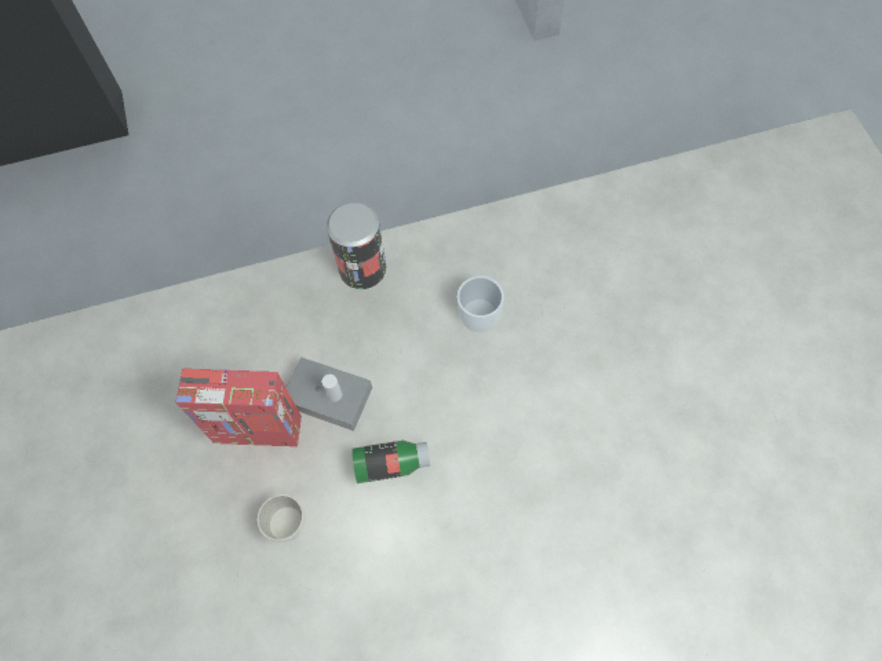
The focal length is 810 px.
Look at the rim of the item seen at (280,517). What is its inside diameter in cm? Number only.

5.0

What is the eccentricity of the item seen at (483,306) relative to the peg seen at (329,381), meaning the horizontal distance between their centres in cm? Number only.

22.2

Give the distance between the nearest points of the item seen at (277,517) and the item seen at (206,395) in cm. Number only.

7.0

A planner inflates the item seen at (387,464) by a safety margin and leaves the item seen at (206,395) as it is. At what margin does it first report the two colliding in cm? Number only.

7.3

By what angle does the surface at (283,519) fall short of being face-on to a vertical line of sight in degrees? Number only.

0

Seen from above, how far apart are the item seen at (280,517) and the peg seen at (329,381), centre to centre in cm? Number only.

16.5

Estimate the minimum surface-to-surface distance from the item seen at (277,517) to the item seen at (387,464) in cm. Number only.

7.0

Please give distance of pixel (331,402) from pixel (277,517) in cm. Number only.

15.2

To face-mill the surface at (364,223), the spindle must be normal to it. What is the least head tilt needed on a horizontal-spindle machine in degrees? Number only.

90

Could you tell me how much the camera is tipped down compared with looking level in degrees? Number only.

65

